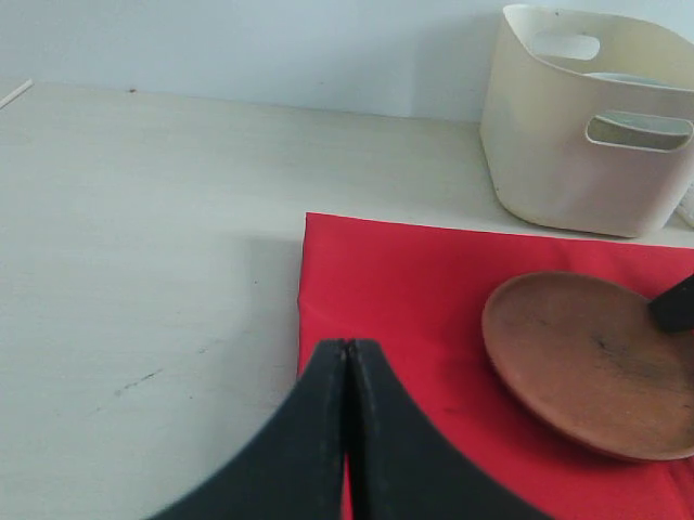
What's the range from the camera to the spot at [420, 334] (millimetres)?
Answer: Roughly 351mm from the viewpoint.
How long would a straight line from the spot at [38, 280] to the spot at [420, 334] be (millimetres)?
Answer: 265mm or so.
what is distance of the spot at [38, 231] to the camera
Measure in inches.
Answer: 16.4in from the camera.
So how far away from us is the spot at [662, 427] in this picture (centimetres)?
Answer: 29.6cm from the camera.
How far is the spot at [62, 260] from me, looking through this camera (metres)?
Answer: That's 0.392m.
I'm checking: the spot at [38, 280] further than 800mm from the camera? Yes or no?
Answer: no
